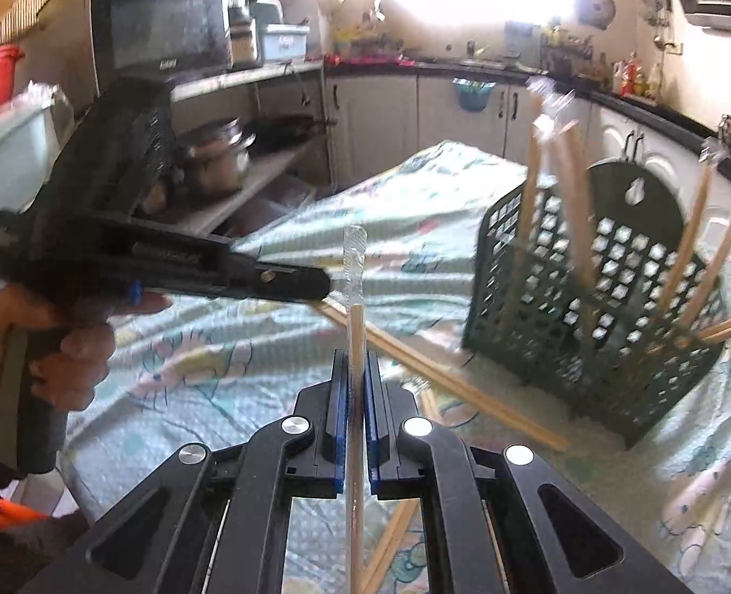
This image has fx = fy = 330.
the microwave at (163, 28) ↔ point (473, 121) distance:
126.5 centimeters
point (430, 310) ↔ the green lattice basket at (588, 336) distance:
14.6 centimeters
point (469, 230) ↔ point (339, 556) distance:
37.7 centimeters
